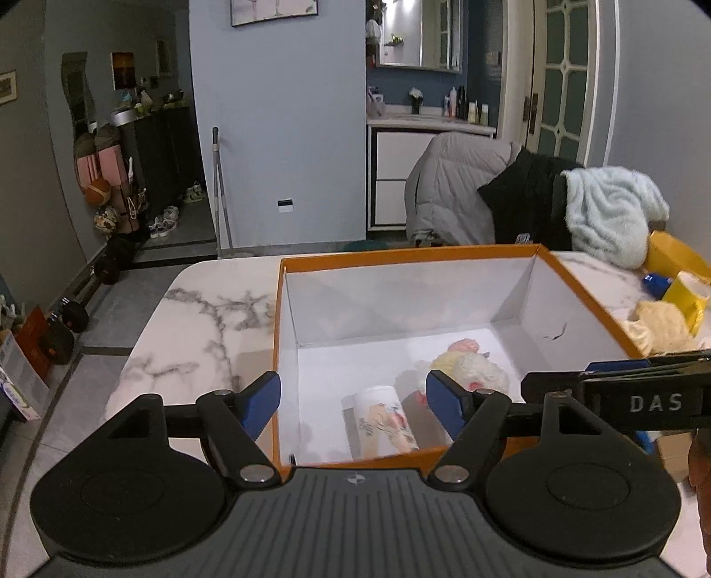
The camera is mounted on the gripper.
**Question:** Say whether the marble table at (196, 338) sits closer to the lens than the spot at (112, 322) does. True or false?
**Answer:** True

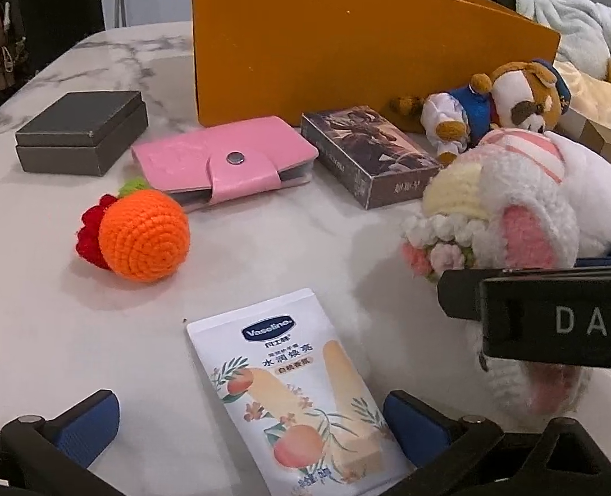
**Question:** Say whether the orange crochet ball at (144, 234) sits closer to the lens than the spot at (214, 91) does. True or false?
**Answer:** True

